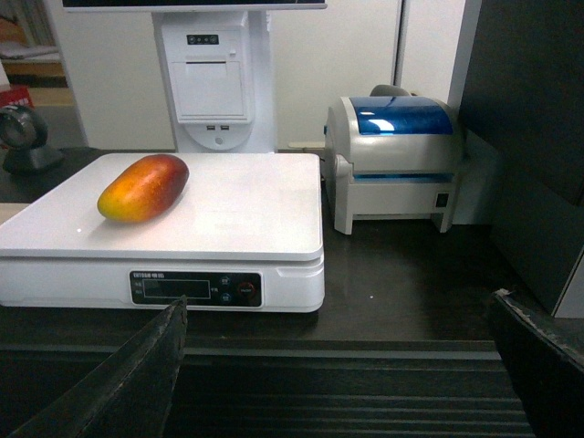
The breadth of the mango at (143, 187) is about 5.9 cm.
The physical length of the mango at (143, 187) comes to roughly 10.2 cm.
